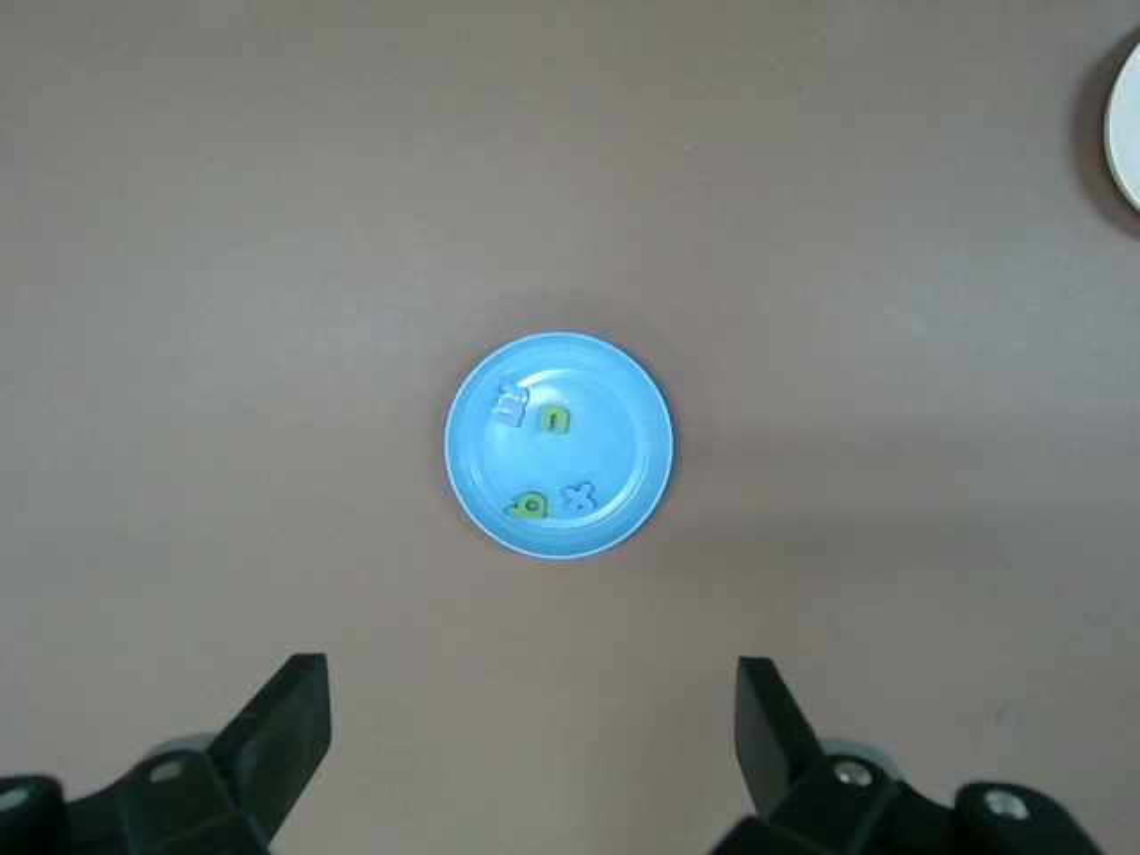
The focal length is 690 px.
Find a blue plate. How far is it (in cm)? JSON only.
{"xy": [560, 431], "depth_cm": 62.3}
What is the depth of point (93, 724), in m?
0.657
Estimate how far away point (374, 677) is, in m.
0.651
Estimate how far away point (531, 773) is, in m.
0.657
